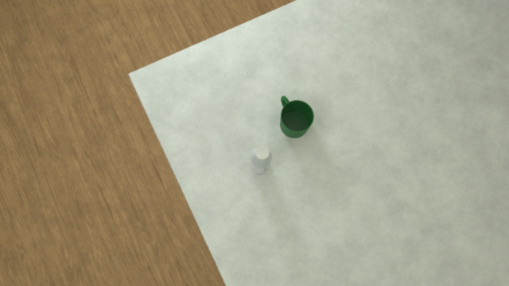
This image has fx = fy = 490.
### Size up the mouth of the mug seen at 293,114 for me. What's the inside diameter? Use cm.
7.5

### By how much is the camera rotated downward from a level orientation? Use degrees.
76

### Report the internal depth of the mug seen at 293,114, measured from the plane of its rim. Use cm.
7.0

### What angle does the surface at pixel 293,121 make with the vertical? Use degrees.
90

